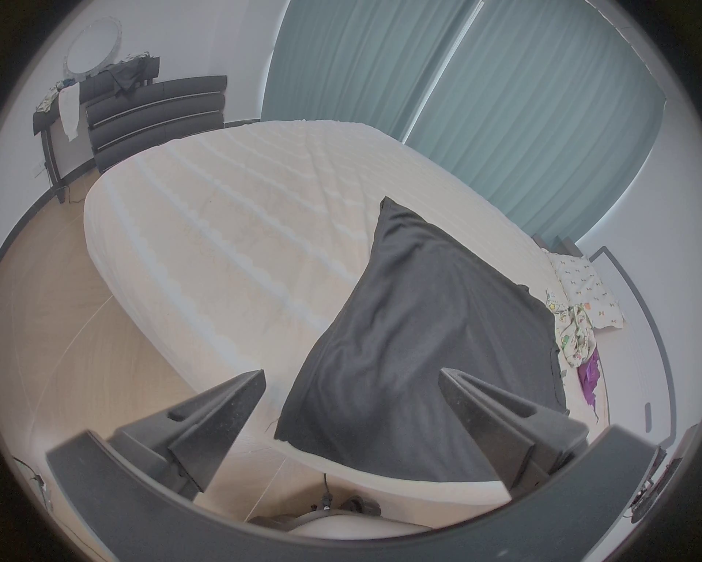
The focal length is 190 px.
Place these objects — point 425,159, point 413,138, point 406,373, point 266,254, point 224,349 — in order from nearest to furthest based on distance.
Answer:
point 224,349, point 406,373, point 266,254, point 425,159, point 413,138

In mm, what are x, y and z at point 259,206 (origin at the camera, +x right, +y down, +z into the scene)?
(-136, -113, 260)

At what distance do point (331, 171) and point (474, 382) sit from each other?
0.455m

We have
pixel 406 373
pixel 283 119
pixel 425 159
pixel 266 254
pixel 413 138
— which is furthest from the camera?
pixel 283 119

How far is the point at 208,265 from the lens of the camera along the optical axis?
0.180 metres

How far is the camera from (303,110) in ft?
4.681

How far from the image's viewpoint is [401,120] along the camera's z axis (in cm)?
120.0

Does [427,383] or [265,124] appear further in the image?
[265,124]

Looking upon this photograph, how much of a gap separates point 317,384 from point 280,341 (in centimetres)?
5.3

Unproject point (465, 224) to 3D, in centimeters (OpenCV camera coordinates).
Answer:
(36.8, -17.9, 53.3)

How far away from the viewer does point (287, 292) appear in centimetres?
19.8

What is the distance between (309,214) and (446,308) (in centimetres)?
25.5

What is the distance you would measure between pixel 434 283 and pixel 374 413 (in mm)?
213

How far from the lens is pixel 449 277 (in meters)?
0.314

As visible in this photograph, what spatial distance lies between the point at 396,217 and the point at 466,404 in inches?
13.49

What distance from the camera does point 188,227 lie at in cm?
19.4

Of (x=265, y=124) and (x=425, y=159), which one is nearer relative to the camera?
(x=265, y=124)

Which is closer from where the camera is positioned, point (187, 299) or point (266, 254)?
point (187, 299)

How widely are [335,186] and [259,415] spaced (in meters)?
0.389

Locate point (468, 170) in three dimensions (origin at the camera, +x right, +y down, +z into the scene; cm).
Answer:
(95.2, -88.1, 123.1)

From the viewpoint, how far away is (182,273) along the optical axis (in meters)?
0.163

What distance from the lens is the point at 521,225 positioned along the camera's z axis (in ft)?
4.218

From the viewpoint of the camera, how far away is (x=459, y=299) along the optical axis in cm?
29.1
